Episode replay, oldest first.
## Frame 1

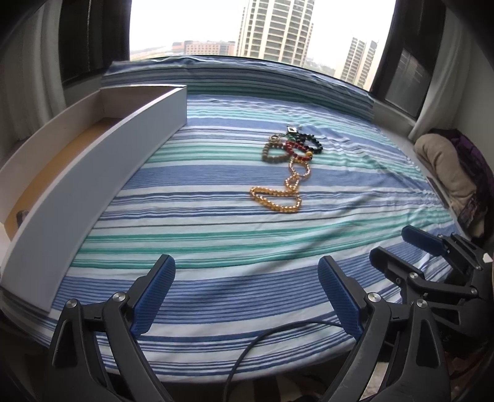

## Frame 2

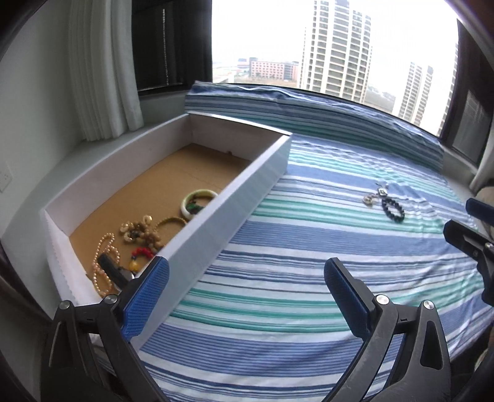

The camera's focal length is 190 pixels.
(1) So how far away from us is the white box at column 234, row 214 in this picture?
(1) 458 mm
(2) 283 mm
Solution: (2) 283 mm
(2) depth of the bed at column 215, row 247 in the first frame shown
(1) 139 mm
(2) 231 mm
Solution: (2) 231 mm
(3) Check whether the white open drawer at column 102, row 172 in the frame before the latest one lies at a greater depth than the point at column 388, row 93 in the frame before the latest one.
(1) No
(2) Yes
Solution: (1) No
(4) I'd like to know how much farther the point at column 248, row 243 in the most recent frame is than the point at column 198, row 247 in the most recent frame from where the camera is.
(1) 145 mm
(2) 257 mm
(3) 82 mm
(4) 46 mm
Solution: (3) 82 mm
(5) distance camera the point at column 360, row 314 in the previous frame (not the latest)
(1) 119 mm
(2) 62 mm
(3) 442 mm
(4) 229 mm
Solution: (2) 62 mm
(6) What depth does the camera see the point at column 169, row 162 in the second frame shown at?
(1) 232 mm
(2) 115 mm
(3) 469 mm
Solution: (3) 469 mm
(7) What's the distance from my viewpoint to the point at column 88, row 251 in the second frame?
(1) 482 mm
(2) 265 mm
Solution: (2) 265 mm
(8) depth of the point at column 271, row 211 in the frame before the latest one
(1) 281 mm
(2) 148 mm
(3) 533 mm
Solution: (1) 281 mm
